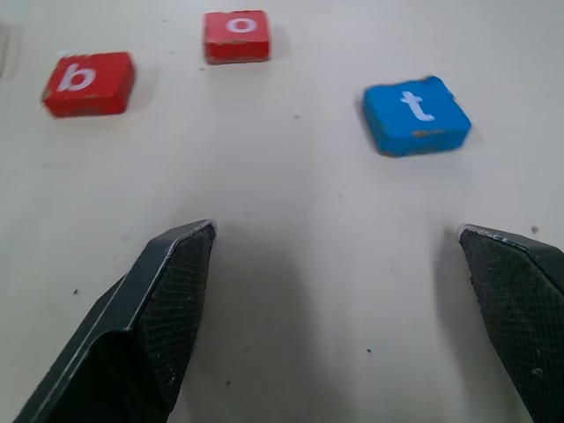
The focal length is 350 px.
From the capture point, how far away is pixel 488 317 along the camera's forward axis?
0.08 m

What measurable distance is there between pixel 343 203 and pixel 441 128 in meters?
0.04

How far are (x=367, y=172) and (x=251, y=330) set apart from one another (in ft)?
0.22

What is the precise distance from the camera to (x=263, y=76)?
0.15 m

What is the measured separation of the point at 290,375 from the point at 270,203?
53 millimetres

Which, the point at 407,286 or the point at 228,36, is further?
the point at 228,36

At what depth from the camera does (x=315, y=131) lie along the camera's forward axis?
0.437 feet

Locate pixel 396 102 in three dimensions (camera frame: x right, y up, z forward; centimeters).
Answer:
(4.2, 3.9, 12.4)

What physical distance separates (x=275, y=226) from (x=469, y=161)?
74 millimetres

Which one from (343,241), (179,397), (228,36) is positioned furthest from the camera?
(228,36)

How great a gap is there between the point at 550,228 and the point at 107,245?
0.14 metres

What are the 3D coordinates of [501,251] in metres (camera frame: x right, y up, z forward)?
(0.050, -0.009, 0.077)

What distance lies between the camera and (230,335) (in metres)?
0.09

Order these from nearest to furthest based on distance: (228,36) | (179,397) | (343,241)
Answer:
1. (179,397)
2. (343,241)
3. (228,36)

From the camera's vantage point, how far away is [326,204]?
115mm

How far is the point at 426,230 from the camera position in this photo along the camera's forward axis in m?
0.11

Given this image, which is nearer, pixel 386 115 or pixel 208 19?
pixel 386 115

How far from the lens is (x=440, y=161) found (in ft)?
0.41

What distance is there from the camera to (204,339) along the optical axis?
92 mm

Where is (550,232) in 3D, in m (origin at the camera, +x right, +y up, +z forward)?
(0.084, -0.007, 0.106)

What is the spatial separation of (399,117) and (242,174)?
5.8 centimetres

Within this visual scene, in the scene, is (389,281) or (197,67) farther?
(197,67)

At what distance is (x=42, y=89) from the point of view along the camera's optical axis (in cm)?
14.9
